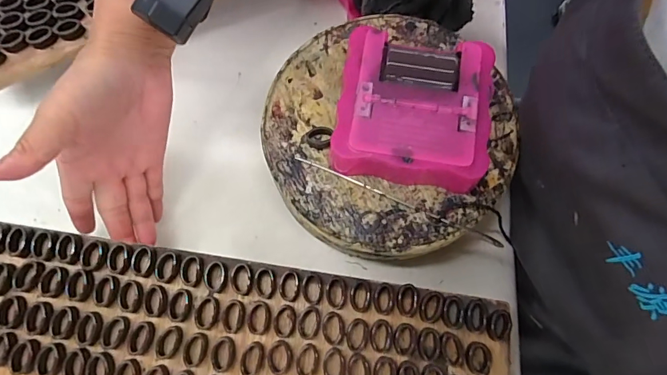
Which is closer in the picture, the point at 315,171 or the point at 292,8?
the point at 315,171

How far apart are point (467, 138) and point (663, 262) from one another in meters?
0.130

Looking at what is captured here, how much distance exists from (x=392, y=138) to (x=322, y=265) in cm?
12.3

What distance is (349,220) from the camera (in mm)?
297

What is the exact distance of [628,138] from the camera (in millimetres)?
182

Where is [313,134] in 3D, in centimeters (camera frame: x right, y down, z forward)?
(-1.5, -4.1, 31.3)

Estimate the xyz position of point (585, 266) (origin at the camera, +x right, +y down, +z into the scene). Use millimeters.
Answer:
(141, 44, 230)

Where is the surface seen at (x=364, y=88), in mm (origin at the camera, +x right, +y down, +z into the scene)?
(22, -70, 290)

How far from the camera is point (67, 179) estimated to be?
282mm

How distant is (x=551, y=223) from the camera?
26.5 cm

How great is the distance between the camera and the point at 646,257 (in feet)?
0.624

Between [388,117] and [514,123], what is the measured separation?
4.31 inches

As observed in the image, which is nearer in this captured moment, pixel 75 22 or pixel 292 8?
pixel 75 22

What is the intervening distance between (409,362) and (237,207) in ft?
0.593

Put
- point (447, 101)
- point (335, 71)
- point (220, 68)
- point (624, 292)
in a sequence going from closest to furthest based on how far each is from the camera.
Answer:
point (624, 292) → point (447, 101) → point (335, 71) → point (220, 68)

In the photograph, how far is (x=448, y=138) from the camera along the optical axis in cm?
28.0

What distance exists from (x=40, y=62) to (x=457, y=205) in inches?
14.30

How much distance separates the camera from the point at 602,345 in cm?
22.8

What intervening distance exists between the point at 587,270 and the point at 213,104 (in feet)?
1.056

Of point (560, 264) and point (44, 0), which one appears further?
point (44, 0)

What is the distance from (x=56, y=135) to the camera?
0.241m

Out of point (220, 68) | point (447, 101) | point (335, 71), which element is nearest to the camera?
point (447, 101)

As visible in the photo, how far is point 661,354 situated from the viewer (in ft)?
0.645
